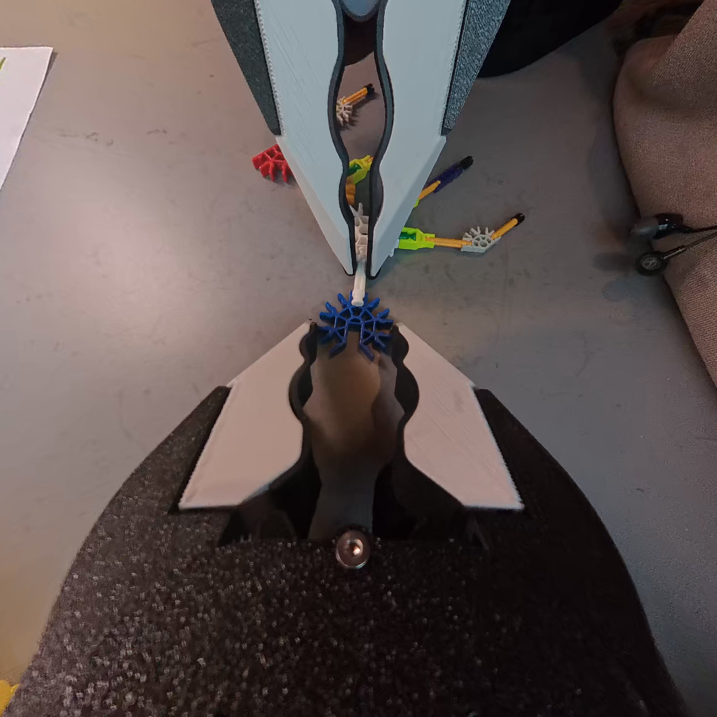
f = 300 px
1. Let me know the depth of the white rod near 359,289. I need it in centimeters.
~15.5 centimetres
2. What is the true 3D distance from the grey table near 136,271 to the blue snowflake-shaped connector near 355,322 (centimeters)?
~12.1 centimetres
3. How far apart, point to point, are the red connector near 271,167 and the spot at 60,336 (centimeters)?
~14.3 centimetres
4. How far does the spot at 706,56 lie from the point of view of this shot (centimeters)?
~14.0 centimetres
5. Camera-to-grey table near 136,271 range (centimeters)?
~16.1 centimetres
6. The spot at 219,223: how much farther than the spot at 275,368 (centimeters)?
~6.7 centimetres
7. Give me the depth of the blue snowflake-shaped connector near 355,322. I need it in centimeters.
~15.0 centimetres
